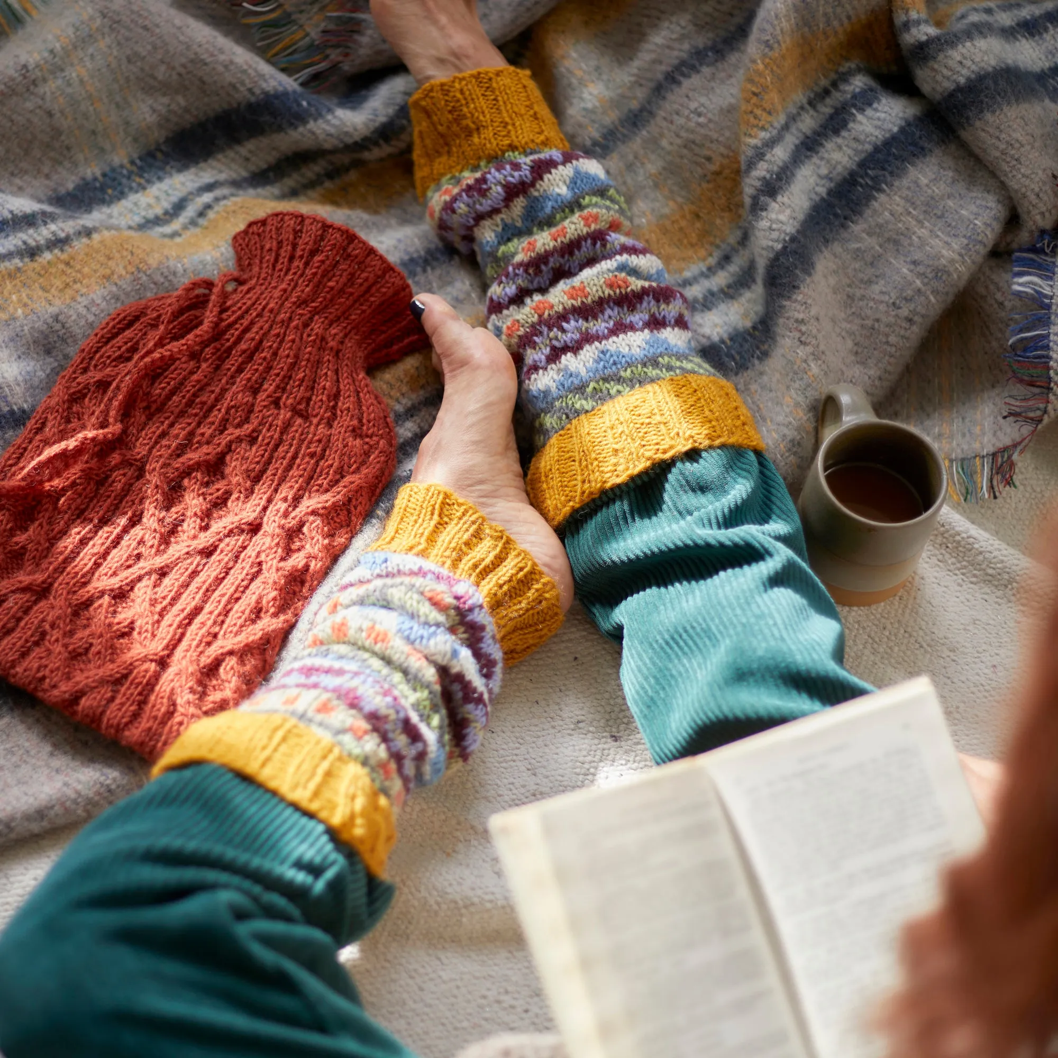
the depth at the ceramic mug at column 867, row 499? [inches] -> 33.1
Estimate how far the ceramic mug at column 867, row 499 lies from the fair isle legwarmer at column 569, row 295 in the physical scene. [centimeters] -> 22.7
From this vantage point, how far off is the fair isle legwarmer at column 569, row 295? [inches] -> 34.8
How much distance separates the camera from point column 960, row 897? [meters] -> 0.552
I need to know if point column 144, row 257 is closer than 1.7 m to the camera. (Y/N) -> Y
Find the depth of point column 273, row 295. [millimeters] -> 879
